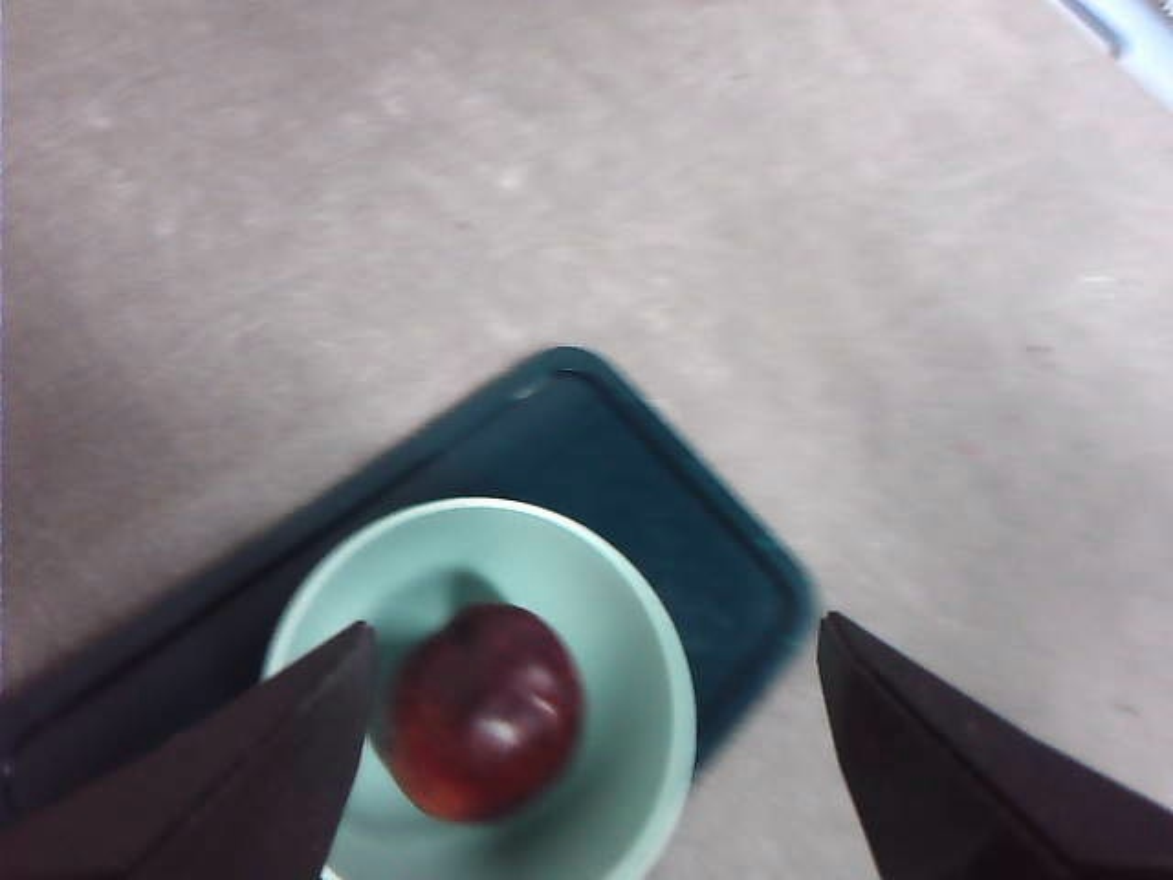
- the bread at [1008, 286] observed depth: bread not visible
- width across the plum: 6.4cm
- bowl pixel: [631, 622]
